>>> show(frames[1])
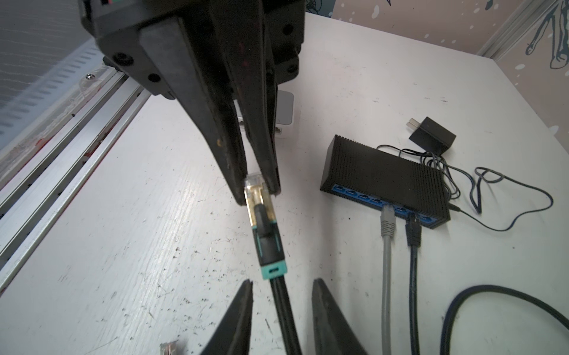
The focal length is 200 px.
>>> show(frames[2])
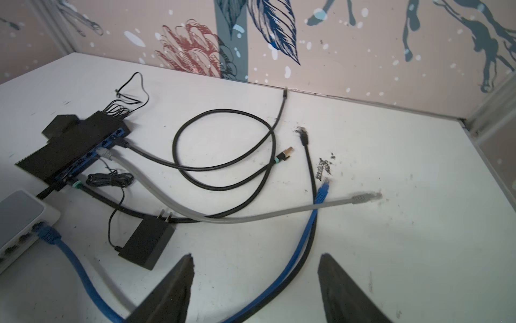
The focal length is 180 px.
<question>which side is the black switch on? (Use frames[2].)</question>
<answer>left</answer>
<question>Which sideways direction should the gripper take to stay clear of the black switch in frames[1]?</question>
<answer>left</answer>
